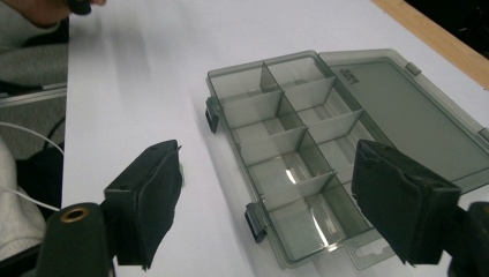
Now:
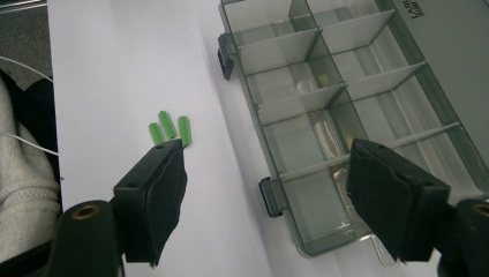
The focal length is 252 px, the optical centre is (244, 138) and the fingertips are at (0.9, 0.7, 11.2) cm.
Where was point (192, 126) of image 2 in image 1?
[185, 171]
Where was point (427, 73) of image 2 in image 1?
[366, 116]
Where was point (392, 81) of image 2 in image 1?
[344, 126]
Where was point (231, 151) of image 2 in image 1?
[219, 189]
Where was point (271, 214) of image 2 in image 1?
[257, 236]
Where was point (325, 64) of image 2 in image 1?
[292, 118]
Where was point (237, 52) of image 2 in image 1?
[221, 109]
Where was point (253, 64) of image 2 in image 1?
[234, 119]
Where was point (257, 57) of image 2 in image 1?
[238, 113]
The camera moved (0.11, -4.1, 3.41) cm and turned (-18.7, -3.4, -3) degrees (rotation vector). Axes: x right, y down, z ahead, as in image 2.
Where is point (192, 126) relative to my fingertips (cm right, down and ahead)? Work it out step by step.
Same point in image 1: (185, 171)
Lens distortion: small
Without the rotation = (185, 171) rotated by (18.7, 3.4, 3) degrees = (201, 85)
Disparity in y = 85 - 126 = -41 px
Pixels from centre = 85 - 138 = -53 px
Depth = (focal length * move down - pixels from centre * move ahead) / disparity = (252 * (-4.1) - (-53) * 3.41) / (-41) = (-1033.2 - (-180.73)) / (-41) = -852.47 / (-41) = 20.8 cm
Right of the camera = (x - centre x) * depth / focal length = (192 - 244) * 20.8 / 252 = -4.3 cm
Down from the camera = (y - centre y) * depth / focal length = (126 - 138) * 20.8 / 252 = -1.0 cm
Offset = (right, down, depth) - fingertips = (-4.3, -1.0, 20.8) - (0.9, 0.7, 11.2) = (-5.2, -1.7, 9.6) cm
Is that point where the fingertips would close? no
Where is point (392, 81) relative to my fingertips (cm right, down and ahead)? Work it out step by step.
Same point in image 1: (344, 126)
Lens distortion: small
Without the rotation = (344, 126) rotated by (18.7, 3.4, 3) degrees = (373, 44)
Disparity in y = 44 - 81 = -37 px
Pixels from centre = 44 - 138 = -94 px
Depth = (focal length * move down - pixels from centre * move ahead) / disparity = (252 * (-4.1) - (-94) * 3.41) / (-37) = (-1033.2 - (-320.54)) / (-37) = -712.66 / (-37) = 19.3 cm
Right of the camera: about 11.6 cm
Down from the camera: about -4.4 cm
Offset = (right, down, depth) - fingertips = (11.6, -4.4, 19.3) - (0.9, 0.7, 11.2) = (10.7, -5.1, 8.1) cm
Is that point where the fingertips would close? no
